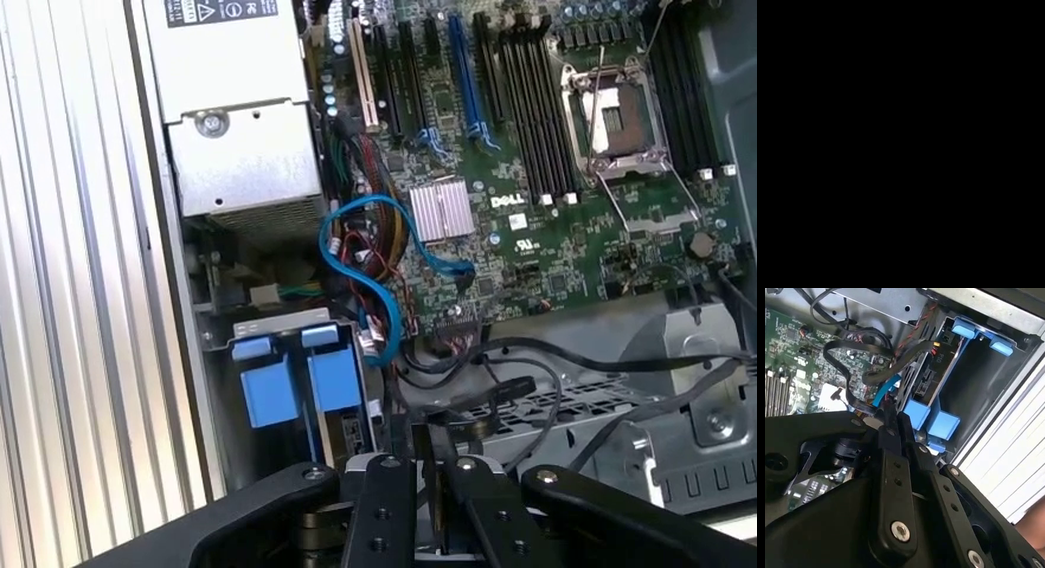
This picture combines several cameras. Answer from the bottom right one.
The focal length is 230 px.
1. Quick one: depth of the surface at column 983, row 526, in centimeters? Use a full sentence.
In this image, the depth of the surface at column 983, row 526 is roughly 9.8 cm.
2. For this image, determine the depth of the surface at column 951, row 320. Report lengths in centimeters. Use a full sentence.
The camera is separated from the surface at column 951, row 320 by 17.3 cm.
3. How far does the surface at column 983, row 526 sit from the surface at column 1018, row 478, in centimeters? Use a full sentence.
The surface at column 983, row 526 lies at a distance from the surface at column 1018, row 478 of about 41.0 cm.
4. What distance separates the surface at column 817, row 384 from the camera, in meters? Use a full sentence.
The estimated depth of the surface at column 817, row 384 from the camera is 0.349 m.
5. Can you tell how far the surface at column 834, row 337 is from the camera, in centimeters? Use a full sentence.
Along the camera's viewing axis, the surface at column 834, row 337 is 31.0 cm out.
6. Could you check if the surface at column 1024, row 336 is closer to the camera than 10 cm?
no
